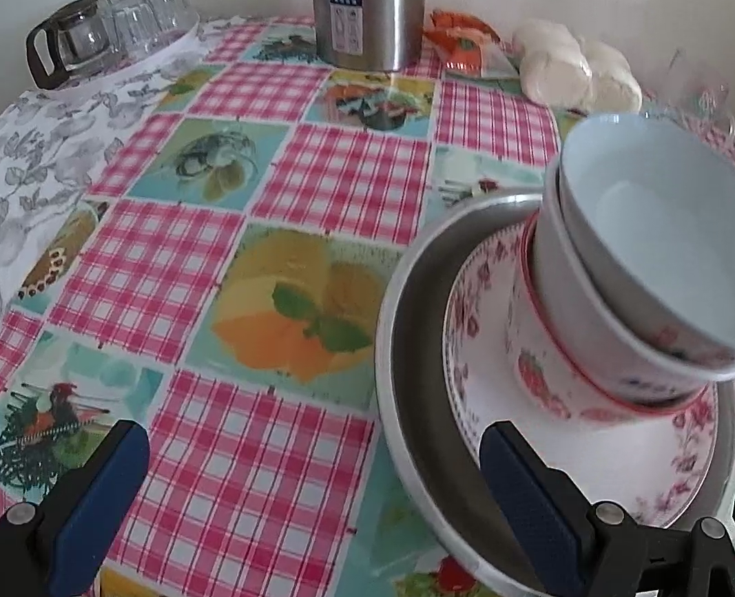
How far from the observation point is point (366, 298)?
0.866 feet

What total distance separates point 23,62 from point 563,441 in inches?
45.16

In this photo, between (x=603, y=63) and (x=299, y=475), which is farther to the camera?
(x=603, y=63)

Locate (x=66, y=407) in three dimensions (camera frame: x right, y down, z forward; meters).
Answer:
(-0.183, 0.068, 0.206)

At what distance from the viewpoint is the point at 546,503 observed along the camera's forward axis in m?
0.077

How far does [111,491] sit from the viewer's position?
0.250ft

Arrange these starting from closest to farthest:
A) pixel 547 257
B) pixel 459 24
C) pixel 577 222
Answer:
pixel 577 222, pixel 547 257, pixel 459 24

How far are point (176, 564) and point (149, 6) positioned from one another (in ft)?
1.985

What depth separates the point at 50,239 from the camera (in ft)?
0.923

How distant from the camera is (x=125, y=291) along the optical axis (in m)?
0.257

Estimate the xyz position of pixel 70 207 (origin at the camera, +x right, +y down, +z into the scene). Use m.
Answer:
(-0.259, -0.084, 0.301)

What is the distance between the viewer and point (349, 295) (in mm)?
264

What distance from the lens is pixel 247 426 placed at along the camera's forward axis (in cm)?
21.5

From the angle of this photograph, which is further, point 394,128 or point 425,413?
point 394,128

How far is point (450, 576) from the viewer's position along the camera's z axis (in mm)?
174

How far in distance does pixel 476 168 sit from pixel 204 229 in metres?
0.223

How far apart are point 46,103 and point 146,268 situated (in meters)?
0.406

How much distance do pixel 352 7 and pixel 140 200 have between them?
0.284m

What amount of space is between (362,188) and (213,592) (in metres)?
0.285

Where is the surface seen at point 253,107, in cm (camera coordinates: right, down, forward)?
(-10.7, -18.8, 37.3)

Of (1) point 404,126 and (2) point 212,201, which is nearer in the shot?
(2) point 212,201

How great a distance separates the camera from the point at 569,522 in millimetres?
69

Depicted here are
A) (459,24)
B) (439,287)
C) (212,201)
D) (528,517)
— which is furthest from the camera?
(459,24)
